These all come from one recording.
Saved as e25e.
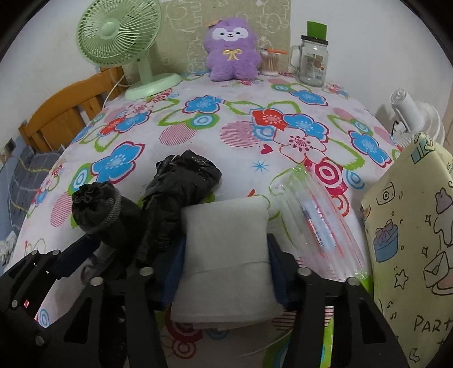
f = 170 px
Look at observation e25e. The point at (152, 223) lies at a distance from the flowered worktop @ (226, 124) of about 6.9 inches.
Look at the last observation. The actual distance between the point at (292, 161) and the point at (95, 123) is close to 16.9 inches.
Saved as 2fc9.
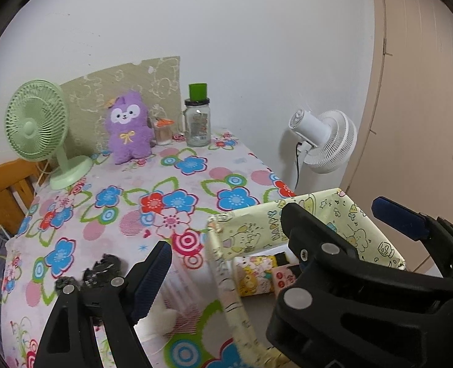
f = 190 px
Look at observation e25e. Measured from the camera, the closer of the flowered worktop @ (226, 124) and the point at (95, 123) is the flowered worktop @ (226, 124).
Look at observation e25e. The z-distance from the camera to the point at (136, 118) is 10.9 inches.
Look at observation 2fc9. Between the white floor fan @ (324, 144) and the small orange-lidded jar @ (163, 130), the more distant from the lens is the white floor fan.
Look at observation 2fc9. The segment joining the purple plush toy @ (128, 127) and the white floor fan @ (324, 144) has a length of 27.2 inches.
